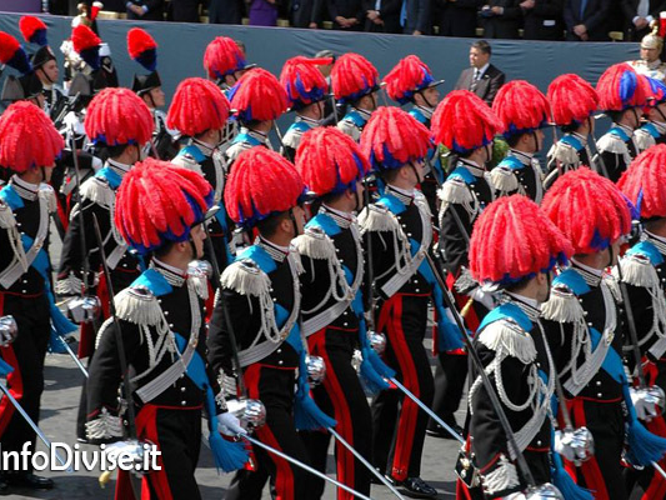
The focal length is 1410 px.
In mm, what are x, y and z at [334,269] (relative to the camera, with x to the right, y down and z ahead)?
(6, 88, 6376)

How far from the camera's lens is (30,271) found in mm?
7174

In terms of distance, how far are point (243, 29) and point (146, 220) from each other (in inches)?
450

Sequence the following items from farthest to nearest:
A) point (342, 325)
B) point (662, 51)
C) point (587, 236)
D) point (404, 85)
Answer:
point (662, 51), point (404, 85), point (342, 325), point (587, 236)

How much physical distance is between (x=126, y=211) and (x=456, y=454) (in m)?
3.19

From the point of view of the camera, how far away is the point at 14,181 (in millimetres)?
7246

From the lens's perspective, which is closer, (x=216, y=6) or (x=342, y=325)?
(x=342, y=325)

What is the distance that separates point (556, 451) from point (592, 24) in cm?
1049

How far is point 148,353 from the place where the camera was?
533 cm

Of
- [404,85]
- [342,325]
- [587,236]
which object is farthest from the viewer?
[404,85]

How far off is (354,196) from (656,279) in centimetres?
148

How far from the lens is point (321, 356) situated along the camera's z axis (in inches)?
249

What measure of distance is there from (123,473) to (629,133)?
6404 mm

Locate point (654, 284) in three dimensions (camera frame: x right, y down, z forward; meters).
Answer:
(1.39, 0.15, 6.07)

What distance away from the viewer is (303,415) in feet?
20.0

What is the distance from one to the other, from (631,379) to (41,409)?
3.85 m

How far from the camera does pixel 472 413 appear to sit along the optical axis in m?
4.92

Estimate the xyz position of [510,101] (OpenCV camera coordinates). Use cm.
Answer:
(118, -98, 933)

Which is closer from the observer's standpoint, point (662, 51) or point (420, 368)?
point (420, 368)

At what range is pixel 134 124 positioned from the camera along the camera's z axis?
8.04 m

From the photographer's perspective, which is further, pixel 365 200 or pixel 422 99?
pixel 422 99

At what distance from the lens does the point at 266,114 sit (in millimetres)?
9718

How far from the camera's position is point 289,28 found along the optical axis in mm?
16477
